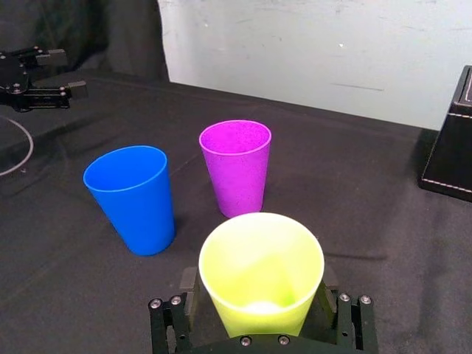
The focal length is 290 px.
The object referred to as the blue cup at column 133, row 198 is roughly 0.094 m long.
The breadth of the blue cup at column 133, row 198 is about 0.057 m.
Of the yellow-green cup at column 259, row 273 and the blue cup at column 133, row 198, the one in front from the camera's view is the yellow-green cup.
